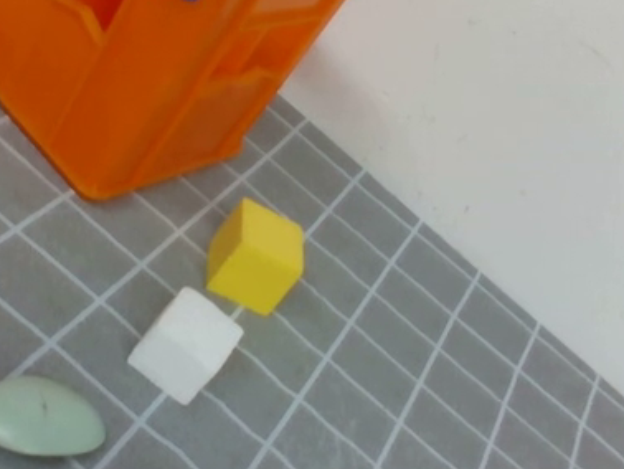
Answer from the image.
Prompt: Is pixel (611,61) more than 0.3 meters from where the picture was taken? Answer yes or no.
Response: Yes.

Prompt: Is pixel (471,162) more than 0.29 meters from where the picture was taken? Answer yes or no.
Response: Yes.

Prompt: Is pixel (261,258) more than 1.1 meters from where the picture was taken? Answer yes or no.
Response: No.

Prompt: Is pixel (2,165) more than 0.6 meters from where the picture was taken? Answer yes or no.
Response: No.

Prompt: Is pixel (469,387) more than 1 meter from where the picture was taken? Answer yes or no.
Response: No.

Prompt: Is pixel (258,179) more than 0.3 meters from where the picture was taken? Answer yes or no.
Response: Yes.

